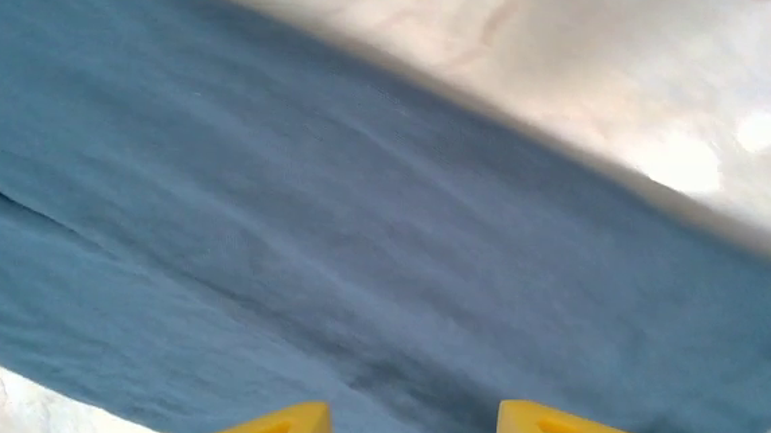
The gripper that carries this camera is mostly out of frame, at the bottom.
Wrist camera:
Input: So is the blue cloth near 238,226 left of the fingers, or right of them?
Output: The blue cloth near 238,226? left.
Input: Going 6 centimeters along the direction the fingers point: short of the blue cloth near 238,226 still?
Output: Yes
